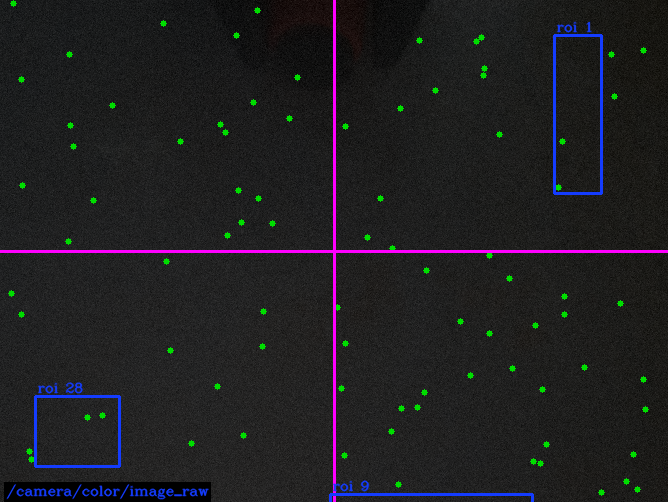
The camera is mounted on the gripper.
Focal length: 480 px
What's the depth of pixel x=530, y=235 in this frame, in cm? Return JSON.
{"value_cm": 10.1}
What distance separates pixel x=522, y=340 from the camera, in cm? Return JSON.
{"value_cm": 9.8}
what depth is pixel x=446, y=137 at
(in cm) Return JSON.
{"value_cm": 10.3}
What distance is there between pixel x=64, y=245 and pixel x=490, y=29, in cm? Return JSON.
{"value_cm": 9.6}
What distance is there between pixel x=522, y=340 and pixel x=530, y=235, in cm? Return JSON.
{"value_cm": 2.0}
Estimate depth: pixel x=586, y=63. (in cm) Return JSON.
{"value_cm": 10.9}
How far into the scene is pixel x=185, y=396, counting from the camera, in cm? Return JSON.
{"value_cm": 8.9}
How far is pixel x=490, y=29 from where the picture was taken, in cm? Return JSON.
{"value_cm": 10.8}
